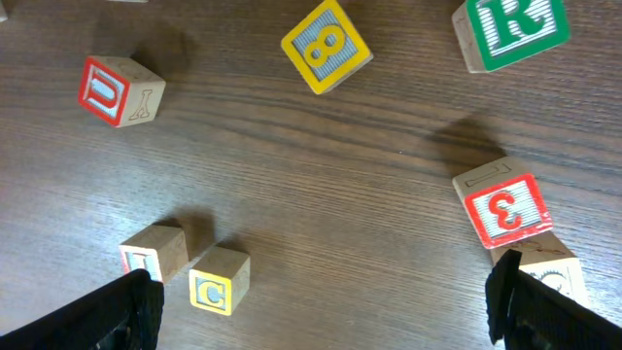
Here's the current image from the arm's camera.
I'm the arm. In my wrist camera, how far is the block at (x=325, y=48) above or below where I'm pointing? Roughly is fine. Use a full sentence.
In the wrist camera image, the vertical offset of the block at (x=325, y=48) from the gripper's pointing line is 64 mm up.
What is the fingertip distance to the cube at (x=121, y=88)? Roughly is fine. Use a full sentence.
The Euclidean distance from the gripper fingertips to the cube at (x=121, y=88) is 153 mm.
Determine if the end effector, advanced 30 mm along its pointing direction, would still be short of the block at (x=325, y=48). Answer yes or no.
Yes
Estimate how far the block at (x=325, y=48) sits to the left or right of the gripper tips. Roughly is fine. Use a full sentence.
Centering the tool tip on the block at (x=325, y=48) calls for a sideways translation of 7 mm right.
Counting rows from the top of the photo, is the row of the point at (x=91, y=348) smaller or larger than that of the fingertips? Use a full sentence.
The row number is larger for the point at (x=91, y=348).
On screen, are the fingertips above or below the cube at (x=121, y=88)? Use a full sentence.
The fingertips appear below the cube at (x=121, y=88) in the photo.
